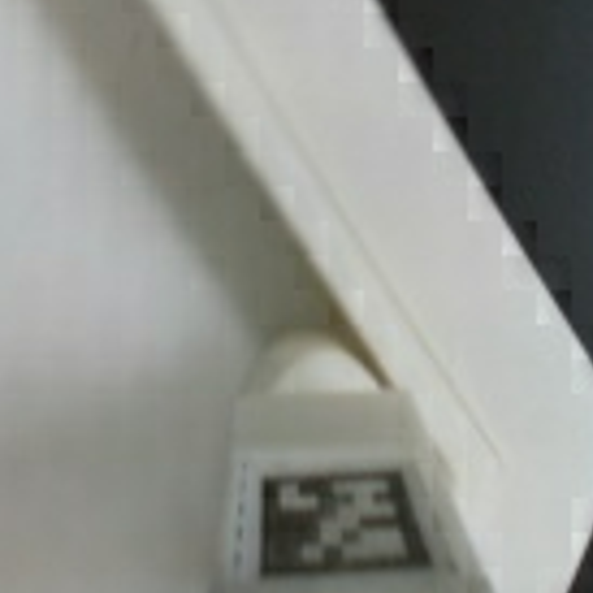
real distance the point at column 110, row 573 to the point at column 253, row 313 (cm):
4.4
real distance the point at column 162, row 422 to the point at column 378, row 335 (cm):
5.1
real distance the point at column 413, row 270 to the point at column 409, row 119 (cm):
1.6
the point at column 409, row 119 vs the point at column 162, row 422 farther:
point at column 162, row 422
depth margin the point at column 240, row 279 over the point at column 378, row 335 (cm):
2.2
the point at column 110, row 573 observed depth (cm):
14.9
the point at column 413, row 270 vs the point at column 253, row 313 nearer:
point at column 413, row 270
